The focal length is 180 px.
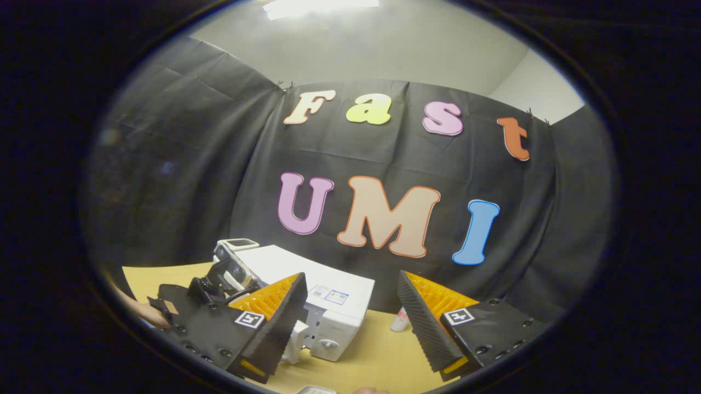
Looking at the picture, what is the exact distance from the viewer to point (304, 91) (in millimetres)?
836

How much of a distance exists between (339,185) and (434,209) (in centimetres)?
39.4

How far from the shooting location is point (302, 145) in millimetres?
777

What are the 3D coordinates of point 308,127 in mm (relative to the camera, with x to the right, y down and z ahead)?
(-223, -424, 784)

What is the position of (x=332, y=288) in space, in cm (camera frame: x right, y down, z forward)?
(-5.4, 27.2, 42.2)

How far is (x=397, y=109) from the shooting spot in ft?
2.223

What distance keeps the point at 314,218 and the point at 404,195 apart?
15.25 inches

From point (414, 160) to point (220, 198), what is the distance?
1.016 meters

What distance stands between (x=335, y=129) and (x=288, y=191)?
39.4cm

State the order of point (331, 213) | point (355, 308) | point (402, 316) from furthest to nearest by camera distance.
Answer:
point (331, 213), point (402, 316), point (355, 308)

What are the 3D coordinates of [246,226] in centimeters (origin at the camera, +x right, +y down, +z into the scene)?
(-58.3, 15.7, 82.4)

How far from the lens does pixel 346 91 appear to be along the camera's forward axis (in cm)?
75.7

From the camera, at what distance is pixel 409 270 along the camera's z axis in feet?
1.981

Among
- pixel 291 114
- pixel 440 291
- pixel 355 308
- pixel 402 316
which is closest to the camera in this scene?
pixel 440 291

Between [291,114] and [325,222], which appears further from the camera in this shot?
[291,114]

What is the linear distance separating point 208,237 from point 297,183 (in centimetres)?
68.9

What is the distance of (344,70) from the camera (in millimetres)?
824

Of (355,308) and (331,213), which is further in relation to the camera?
(331,213)

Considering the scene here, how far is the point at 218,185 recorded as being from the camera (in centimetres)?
75.4

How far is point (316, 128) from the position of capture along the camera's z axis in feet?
2.521

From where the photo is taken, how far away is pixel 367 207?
66.9 cm

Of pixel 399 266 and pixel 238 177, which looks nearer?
pixel 399 266

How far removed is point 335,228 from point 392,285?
357 mm
